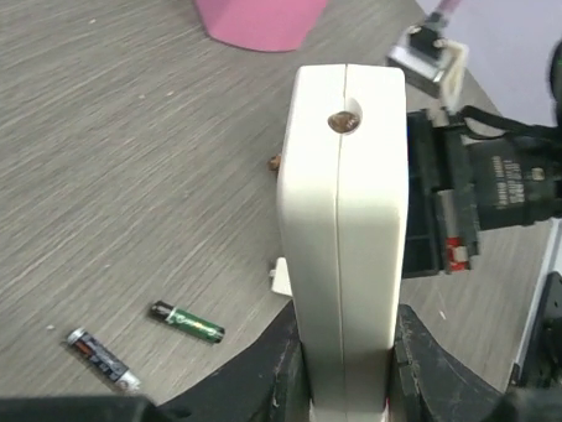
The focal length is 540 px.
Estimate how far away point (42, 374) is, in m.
0.26
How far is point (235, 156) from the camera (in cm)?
38.4
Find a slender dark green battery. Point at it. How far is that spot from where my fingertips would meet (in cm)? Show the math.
Where the fingertips would meet: at (343, 312), depth ≈ 14.9 cm
Slender dark green battery: at (175, 316), depth ≈ 30.2 cm
Forward = object depth - fingertip depth = 30.2 - 14.9 = 15.3 cm
Right of the fingertips ≈ -9.9 cm
Down from the fingertips ≈ 2.1 cm
Straight-line distance = √(forward² + right² + down²) = √(15.3² + (-9.9)² + 2.1²) = 18.3 cm
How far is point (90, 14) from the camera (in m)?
0.35
